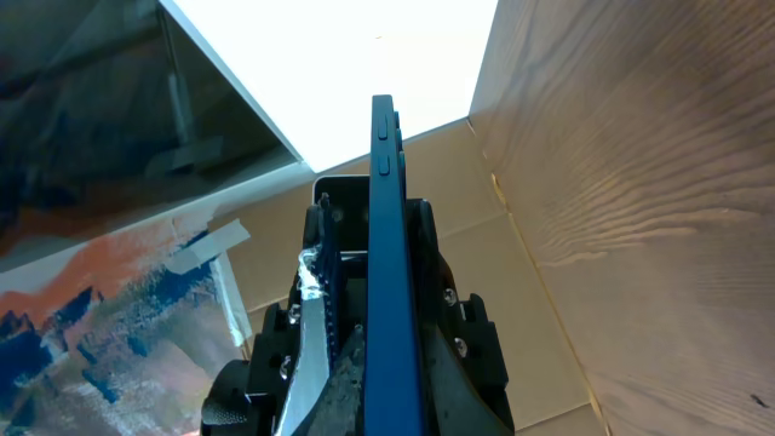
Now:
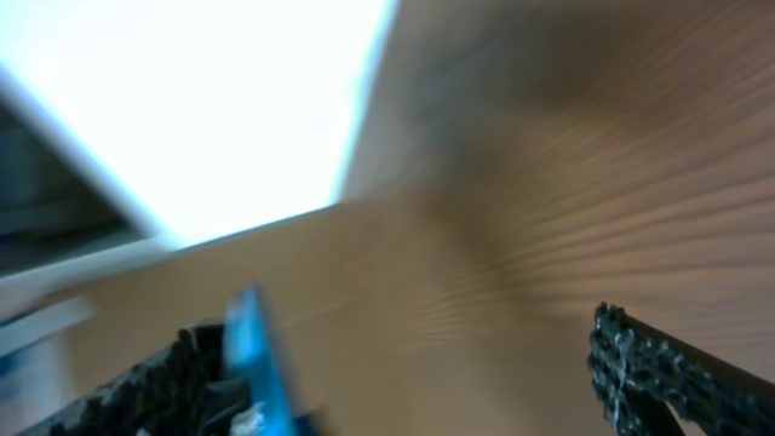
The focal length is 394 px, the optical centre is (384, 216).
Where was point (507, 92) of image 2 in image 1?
out of view
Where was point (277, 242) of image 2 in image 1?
[412, 162]
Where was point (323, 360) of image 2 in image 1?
[467, 281]
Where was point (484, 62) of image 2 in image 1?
out of view
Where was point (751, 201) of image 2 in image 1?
out of view
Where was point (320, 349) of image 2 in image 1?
[463, 270]
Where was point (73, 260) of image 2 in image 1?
[232, 187]
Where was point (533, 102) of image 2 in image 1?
out of view
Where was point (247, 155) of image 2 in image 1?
[379, 53]
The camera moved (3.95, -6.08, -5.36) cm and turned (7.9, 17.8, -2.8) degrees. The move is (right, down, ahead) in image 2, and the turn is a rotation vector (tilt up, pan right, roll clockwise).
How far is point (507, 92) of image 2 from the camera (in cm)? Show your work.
Match in image 1: out of view, so can't triangulate
Depth ≈ 27.4 cm
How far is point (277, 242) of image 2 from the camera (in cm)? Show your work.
Match in image 1: (412, 162)
Lens distortion: small
Corrected for the turn = (412, 162) rotated by (-7.9, -17.8, 2.8) degrees = (289, 215)
Parallax in y = 215 − 242 = -27 px
Pixels from centre = 215 − 216 = -1 px
Depth = (focal length × move down − pixels from centre × move ahead) ÷ parallax = (394 × (-6.08) − (-1) × (-5.36)) ÷ (-27) = (-2395.52 − 5.36) ÷ (-27) = -2400.88 ÷ (-27) = 88.9 cm
